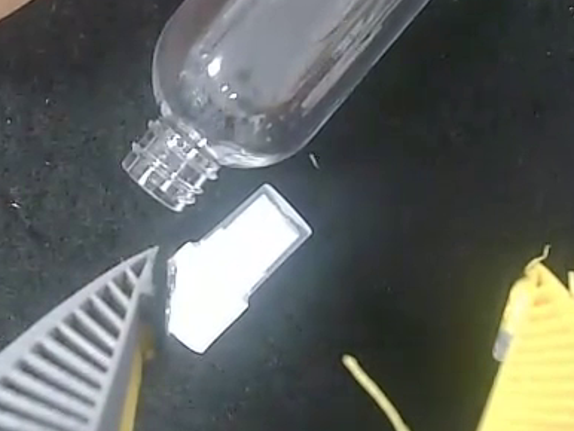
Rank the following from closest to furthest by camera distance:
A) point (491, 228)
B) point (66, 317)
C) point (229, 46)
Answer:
1. point (66, 317)
2. point (229, 46)
3. point (491, 228)

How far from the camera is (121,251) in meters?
0.18

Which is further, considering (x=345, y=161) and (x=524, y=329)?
(x=345, y=161)

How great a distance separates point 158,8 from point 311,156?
5.6cm

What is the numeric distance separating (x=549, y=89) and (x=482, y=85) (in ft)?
0.06

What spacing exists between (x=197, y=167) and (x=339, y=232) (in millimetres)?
46

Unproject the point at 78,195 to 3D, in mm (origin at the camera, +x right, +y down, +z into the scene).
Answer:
(-56, -5, 177)

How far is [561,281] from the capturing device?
0.616 ft

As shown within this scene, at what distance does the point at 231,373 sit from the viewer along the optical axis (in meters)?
0.18

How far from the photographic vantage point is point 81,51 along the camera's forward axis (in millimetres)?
174

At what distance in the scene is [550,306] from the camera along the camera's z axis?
0.12 meters

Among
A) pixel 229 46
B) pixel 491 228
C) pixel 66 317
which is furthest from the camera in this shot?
pixel 491 228

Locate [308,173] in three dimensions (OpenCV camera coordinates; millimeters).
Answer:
(6, -11, 181)

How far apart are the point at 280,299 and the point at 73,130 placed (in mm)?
71

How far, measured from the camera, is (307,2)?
0.481 ft

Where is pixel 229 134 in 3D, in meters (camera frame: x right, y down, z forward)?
(-0.013, -0.018, 0.152)

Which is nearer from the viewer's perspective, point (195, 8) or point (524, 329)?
point (524, 329)

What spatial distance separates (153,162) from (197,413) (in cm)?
7.3

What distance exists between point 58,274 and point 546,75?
0.459ft

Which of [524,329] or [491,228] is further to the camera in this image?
[491,228]

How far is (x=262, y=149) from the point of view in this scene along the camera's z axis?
15.8cm

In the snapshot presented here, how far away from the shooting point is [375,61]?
0.17 metres

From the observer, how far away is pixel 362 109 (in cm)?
18.0
